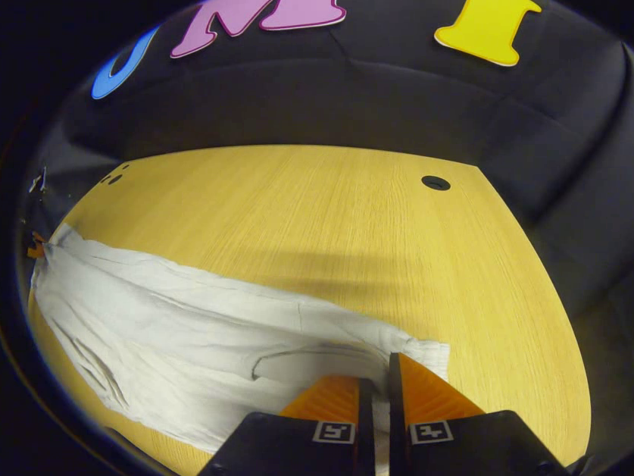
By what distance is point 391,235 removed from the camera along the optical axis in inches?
11.33

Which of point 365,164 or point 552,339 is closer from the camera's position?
point 552,339

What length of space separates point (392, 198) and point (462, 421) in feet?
1.136

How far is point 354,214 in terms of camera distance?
32.5cm

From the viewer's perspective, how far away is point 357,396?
0.282ft

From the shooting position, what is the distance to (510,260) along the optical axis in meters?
0.241

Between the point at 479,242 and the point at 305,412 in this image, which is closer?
the point at 305,412

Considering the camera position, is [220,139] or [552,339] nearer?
[552,339]

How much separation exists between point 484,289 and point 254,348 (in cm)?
23.8

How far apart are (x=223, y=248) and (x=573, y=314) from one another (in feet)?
2.374

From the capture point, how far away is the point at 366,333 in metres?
0.171

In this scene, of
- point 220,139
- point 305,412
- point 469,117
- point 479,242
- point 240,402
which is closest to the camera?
point 305,412

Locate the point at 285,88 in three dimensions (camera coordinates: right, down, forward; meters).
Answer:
(-0.087, -0.344, 0.407)

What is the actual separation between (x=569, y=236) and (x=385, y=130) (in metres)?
0.516

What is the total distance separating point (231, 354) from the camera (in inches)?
6.21

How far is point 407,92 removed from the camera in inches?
14.71

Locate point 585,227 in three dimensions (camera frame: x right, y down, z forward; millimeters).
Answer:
(574, -43, 281)

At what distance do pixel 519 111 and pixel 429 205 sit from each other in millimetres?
358

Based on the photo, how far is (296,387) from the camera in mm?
138

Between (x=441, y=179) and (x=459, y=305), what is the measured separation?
0.319 m

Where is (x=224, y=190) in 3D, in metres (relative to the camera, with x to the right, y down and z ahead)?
(-0.167, -0.094, 0.401)

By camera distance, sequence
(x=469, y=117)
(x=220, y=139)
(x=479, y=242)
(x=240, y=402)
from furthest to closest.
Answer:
(x=220, y=139) → (x=469, y=117) → (x=479, y=242) → (x=240, y=402)

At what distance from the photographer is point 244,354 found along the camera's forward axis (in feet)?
0.518
